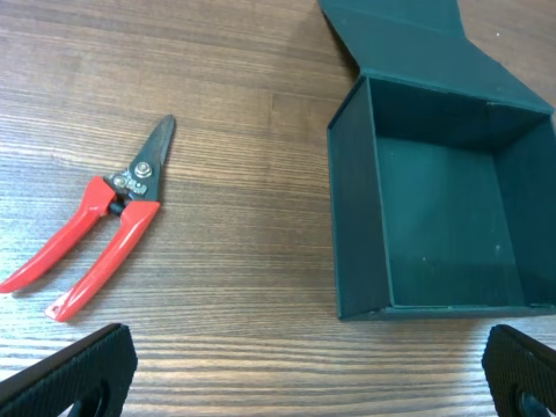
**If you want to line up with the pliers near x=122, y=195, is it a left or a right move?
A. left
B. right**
A. left

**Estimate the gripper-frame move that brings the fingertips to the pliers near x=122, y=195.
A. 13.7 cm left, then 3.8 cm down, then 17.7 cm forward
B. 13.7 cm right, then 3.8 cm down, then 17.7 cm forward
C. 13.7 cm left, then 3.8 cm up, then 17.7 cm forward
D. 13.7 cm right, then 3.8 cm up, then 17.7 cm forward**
A. 13.7 cm left, then 3.8 cm down, then 17.7 cm forward

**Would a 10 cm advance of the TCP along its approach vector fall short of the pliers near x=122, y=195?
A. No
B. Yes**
B. Yes

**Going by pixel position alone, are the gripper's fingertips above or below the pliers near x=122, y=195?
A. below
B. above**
A. below

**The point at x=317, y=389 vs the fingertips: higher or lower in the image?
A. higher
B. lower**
B. lower

